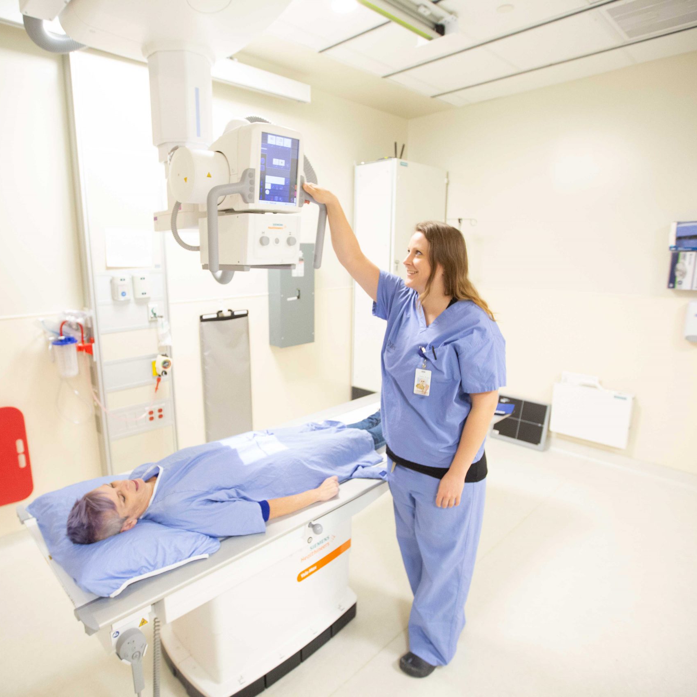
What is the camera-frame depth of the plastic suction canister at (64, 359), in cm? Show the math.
Edge pixels: (63, 335), (66, 377)
True size across the view ~ 20.9 cm
Size in pixels = sqrt((66 - 63)**2 + (377 - 335)**2) = 42 px
Focal length ~ 480 px
Depth = focal length * true size / size in pixels = 480 * 20.9 / 42 = 238.9 cm
